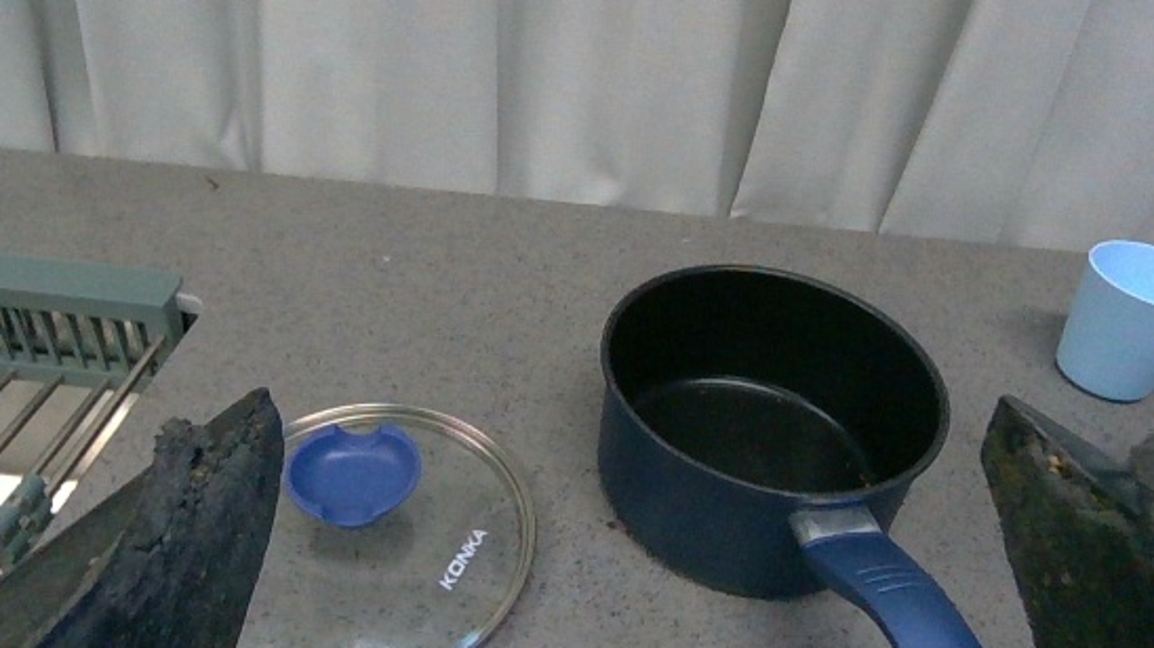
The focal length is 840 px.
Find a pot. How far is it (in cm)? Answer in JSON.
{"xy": [776, 413], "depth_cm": 50.5}
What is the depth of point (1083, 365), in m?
0.547
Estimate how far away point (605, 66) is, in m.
0.650
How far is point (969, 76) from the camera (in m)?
0.611
